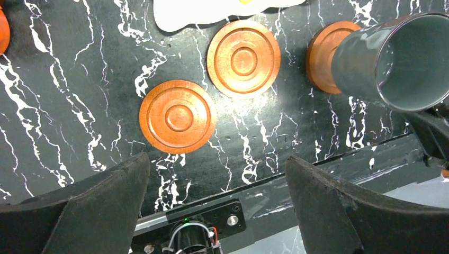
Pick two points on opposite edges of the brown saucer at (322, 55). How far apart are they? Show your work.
Real size: about 10.2 cm
Edges: (319, 88), (339, 21)
Size in pixels = sqrt((339 - 319)^2 + (88 - 21)^2) = 70 px
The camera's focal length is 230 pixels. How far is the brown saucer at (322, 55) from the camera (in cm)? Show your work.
Distance from the camera = focal length * real size / size in pixels = 230 * 10.2 / 70 = 33.5 cm
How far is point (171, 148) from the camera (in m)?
0.339
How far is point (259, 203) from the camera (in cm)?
42.0
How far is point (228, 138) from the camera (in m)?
0.367
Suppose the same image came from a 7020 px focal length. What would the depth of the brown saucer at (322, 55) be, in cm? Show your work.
Distance from the camera = focal length * real size / size in pixels = 7020 * 10.2 / 70 = 1022.9 cm
